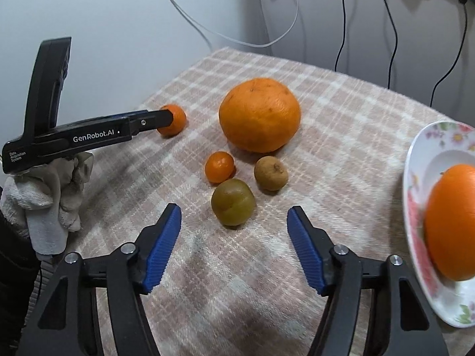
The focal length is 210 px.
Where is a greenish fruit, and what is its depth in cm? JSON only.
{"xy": [233, 201], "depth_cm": 13.7}
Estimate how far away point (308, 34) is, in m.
0.390
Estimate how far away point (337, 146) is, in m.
0.171
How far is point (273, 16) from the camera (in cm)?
41.5
